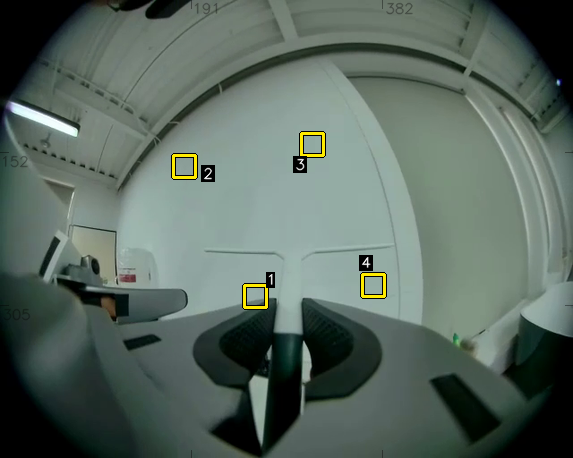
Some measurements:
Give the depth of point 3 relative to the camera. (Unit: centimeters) Estimated at 51.7 cm.
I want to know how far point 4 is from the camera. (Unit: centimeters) Depth: 38.2 cm.
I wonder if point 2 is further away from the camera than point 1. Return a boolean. true
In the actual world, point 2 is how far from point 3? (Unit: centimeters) It comes to 89.5 cm.
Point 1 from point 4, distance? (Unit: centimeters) Estimated: 43.7 cm.
